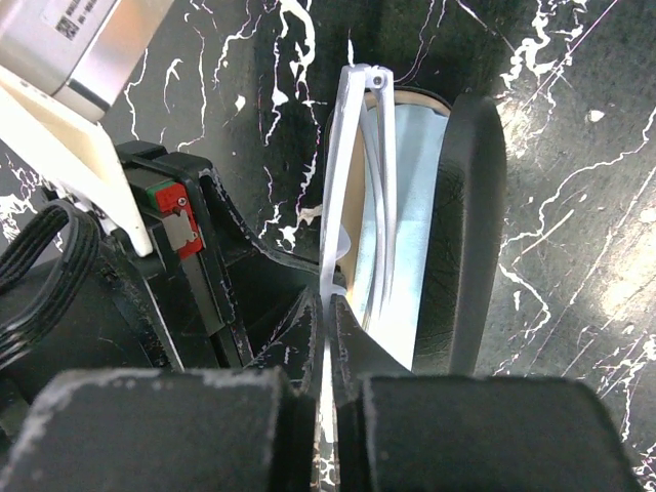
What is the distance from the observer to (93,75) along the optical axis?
0.267 feet

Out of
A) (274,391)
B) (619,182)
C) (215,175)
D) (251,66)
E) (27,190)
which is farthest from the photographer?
(27,190)

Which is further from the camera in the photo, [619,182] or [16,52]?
[619,182]

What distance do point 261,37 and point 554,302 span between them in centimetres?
18.6

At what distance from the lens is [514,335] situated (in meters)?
0.21

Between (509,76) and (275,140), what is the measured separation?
108 mm

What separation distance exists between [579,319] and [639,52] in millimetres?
116

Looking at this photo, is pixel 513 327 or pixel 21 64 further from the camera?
pixel 513 327

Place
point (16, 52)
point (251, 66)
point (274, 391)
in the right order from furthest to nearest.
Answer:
point (251, 66)
point (16, 52)
point (274, 391)

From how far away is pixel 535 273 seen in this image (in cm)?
19.0

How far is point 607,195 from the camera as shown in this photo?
0.548ft

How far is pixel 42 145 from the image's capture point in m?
0.08

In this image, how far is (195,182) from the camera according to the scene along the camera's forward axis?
106 millimetres

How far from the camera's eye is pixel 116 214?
9.1cm

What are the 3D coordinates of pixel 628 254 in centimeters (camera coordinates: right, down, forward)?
(13.0, 0.2, 17.4)

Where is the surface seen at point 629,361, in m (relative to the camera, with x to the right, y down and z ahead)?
(0.146, 0.054, 0.195)

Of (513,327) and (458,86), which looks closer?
(458,86)

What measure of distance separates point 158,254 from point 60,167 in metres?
0.03

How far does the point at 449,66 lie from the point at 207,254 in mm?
124

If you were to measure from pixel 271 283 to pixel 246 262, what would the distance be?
0.02 metres

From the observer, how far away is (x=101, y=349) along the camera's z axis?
0.11m

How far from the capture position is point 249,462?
0.03m

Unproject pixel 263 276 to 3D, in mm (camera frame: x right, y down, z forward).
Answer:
(-26, 10, 152)
